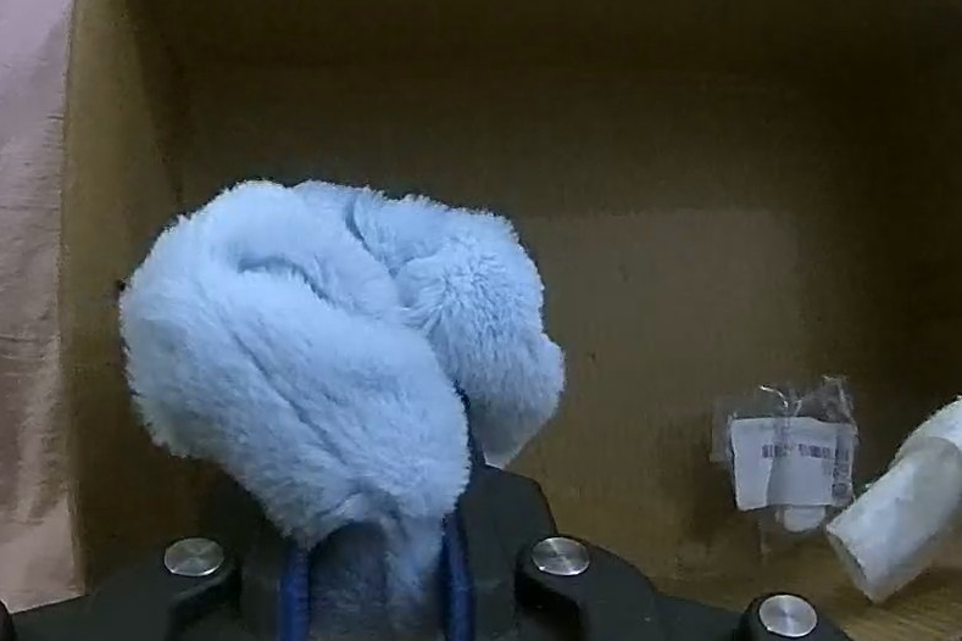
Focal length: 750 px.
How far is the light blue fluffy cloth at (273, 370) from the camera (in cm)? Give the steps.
True size ≈ 4.6 cm
Endpoints: (122, 298), (470, 464)
Apparent size = sqrt((470 - 122)^2 + (464 - 298)^2) = 386 px
Distance from the camera = focal length * true size / apparent size = 750 * 4.6 / 386 = 8.9 cm
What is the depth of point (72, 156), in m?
0.117
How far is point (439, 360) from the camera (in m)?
0.093
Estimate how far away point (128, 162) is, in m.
0.154
